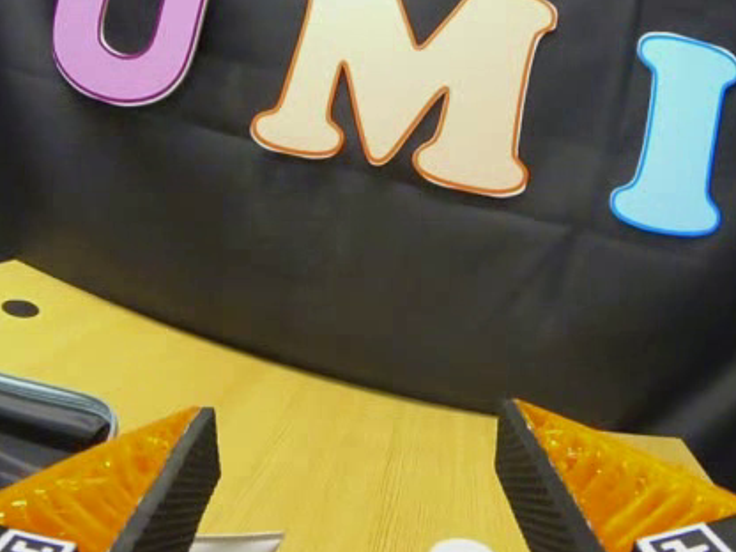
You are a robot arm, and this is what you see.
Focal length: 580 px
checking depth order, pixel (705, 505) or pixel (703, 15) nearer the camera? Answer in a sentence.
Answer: It's pixel (705, 505).
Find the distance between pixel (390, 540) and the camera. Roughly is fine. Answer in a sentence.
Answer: The camera is 53 centimetres from pixel (390, 540).
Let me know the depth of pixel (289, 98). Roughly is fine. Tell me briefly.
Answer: Roughly 75 centimetres.
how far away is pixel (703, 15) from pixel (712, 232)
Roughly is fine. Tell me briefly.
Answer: Just about 40 centimetres.
